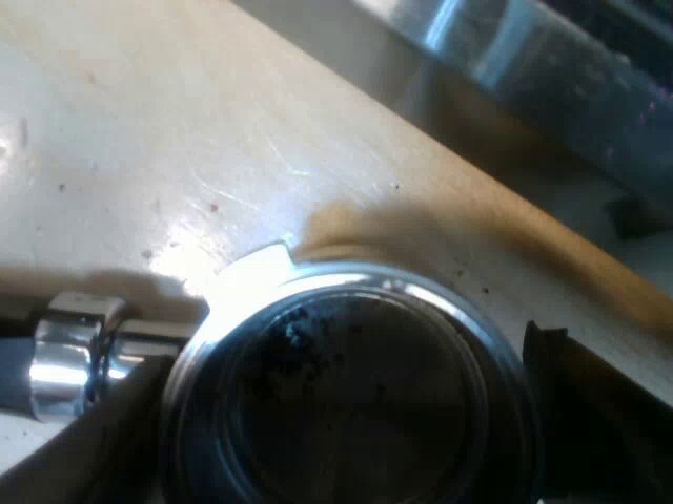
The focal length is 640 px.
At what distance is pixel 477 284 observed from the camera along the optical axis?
128mm

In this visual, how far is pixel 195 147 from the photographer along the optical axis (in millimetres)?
129

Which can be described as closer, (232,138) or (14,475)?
(14,475)

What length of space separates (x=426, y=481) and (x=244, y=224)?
0.061m

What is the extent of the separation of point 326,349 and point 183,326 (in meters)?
0.031

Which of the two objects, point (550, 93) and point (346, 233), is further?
point (346, 233)

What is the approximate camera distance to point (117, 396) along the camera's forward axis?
0.293 feet

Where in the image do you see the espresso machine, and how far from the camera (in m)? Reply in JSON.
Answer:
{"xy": [494, 42], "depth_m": 0.081}

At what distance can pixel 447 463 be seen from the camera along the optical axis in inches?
4.72

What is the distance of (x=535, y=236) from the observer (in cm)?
12.6

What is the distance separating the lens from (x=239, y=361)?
115 mm

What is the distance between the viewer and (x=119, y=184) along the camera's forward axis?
0.431ft

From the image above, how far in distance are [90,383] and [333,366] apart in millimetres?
48

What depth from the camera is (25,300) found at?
132 millimetres

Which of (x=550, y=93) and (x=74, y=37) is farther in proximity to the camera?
(x=74, y=37)

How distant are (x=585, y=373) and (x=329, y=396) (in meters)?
0.048

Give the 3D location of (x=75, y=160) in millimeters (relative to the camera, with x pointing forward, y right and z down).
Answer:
(131, -55, -21)

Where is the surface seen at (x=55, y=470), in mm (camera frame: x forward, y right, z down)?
(72, -32, 23)
